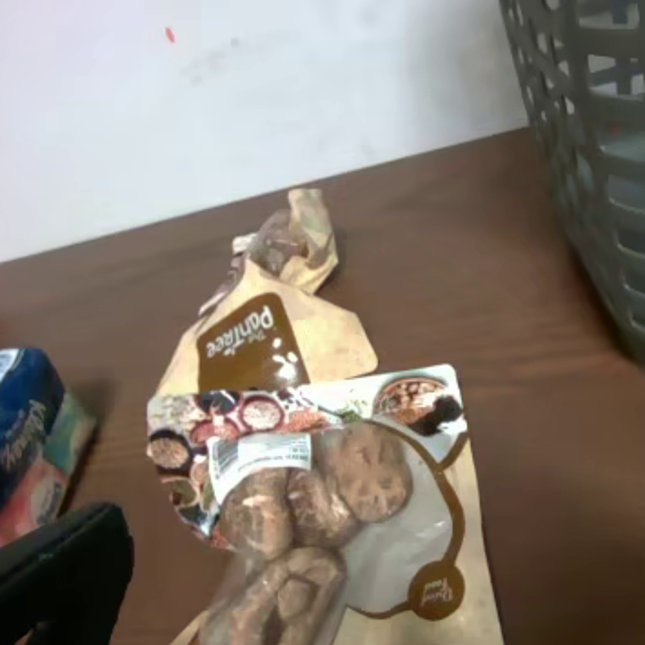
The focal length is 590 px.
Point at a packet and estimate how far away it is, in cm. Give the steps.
Location: (329, 489)
Endpoints: (194, 531), (478, 508)
Apparent size = √((478 − 194)² + (531 − 508)²) = 285 px
True size ≈ 12.8 cm
Distance from the camera = focal length × true size / apparent size = 590 × 12.8 / 285 = 26.5 cm
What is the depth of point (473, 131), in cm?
60.2
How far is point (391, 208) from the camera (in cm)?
53.6
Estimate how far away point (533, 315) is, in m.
0.37
